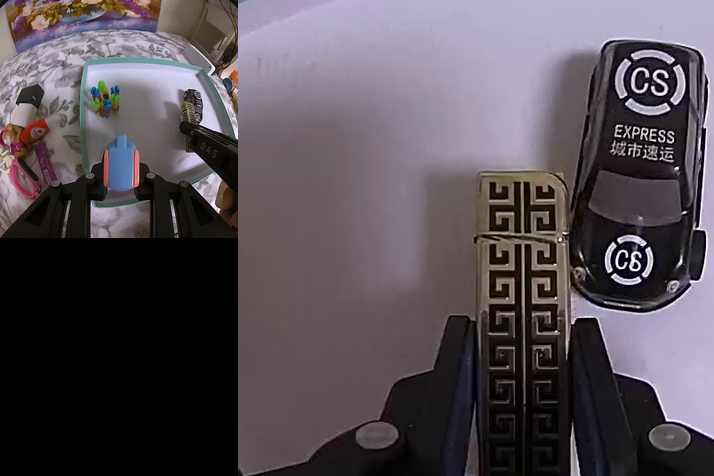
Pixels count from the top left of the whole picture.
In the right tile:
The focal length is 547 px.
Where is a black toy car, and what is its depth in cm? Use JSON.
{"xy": [644, 176], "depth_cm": 12.3}
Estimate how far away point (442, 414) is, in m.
0.09
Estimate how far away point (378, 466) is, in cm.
7.1
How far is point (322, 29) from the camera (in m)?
0.19
